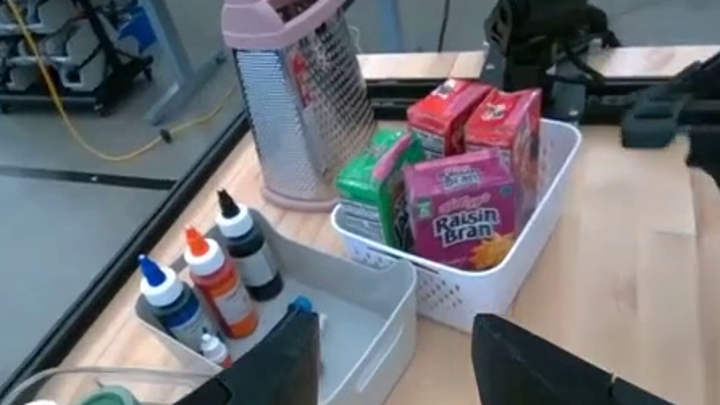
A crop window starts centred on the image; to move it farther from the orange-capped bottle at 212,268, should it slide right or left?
right
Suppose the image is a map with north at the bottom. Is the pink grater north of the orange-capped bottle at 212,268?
no
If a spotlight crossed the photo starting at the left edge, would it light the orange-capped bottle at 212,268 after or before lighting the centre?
before
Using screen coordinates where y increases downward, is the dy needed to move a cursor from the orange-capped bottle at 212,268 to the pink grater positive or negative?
negative
